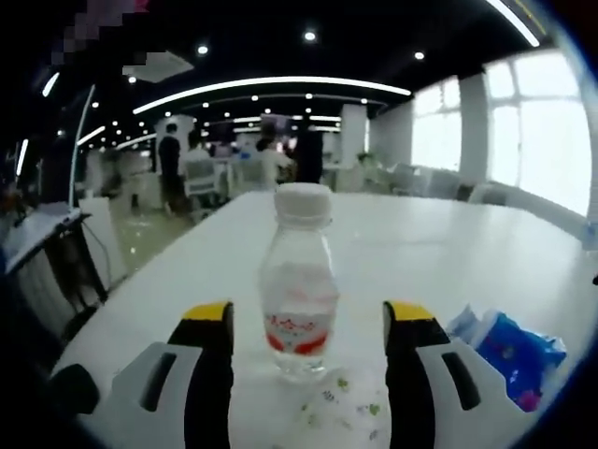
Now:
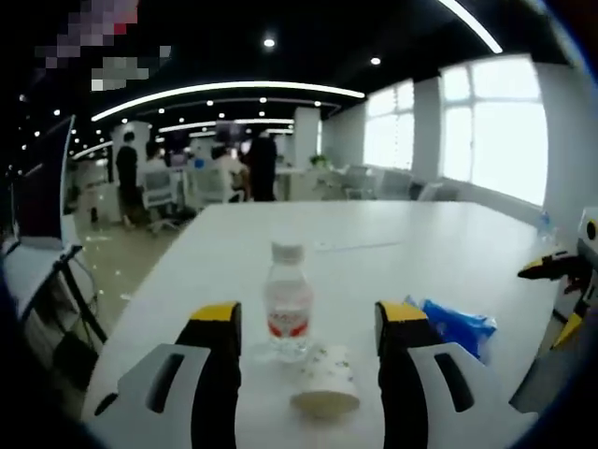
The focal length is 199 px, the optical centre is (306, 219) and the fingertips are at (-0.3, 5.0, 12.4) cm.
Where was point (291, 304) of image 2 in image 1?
[310, 303]
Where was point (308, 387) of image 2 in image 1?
[307, 439]
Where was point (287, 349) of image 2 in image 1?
[292, 366]
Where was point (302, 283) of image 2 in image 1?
[325, 273]
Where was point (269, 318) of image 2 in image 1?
[266, 322]
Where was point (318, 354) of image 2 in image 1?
[334, 385]
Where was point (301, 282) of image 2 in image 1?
[323, 269]
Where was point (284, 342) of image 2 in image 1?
[287, 358]
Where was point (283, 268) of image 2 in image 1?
[296, 239]
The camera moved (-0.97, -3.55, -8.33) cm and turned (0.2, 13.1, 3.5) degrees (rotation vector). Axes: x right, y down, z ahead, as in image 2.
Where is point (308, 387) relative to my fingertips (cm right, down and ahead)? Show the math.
Match in image 1: (307, 439)
Lens distortion: too large to triangulate
Depth by eye ≈ 13.8 cm
Right of the camera ≈ 0.2 cm
Down from the camera ≈ 15.8 cm
From the fingertips = (right, down, depth) - fingertips = (0.2, 15.8, 13.8) - (-0.3, 5.0, 12.4) = (0.5, 10.8, 1.4) cm
Would the fingertips close on that exact spot? no
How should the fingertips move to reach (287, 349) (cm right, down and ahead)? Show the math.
Match in image 1: (292, 366)
Lens distortion: too large to triangulate
Depth by eye ≈ 21.2 cm
Right of the camera ≈ -2.5 cm
Down from the camera ≈ 16.4 cm
From the fingertips = (right, down, depth) - fingertips = (-2.5, 16.4, 21.2) - (-0.3, 5.0, 12.4) = (-2.2, 11.4, 8.8) cm
Would the fingertips close on that exact spot? no
